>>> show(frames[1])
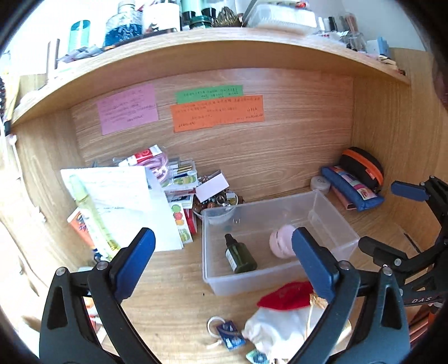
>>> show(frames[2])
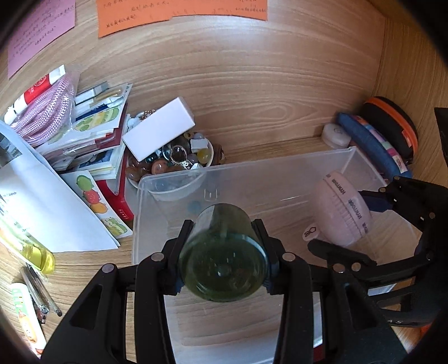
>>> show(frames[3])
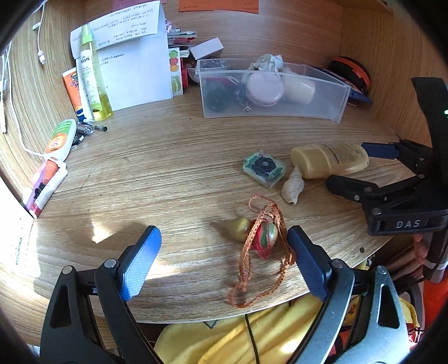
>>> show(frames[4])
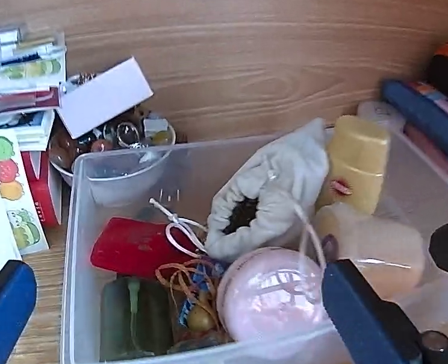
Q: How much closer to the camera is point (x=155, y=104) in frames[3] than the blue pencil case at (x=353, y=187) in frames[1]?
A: 52 millimeters
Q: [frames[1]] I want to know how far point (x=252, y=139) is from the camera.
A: ~399 millimeters
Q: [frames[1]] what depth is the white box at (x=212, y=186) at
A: ~358 millimeters
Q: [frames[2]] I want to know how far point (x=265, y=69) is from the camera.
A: ~200 millimeters
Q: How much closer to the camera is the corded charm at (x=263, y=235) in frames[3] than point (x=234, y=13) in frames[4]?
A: 226 millimeters
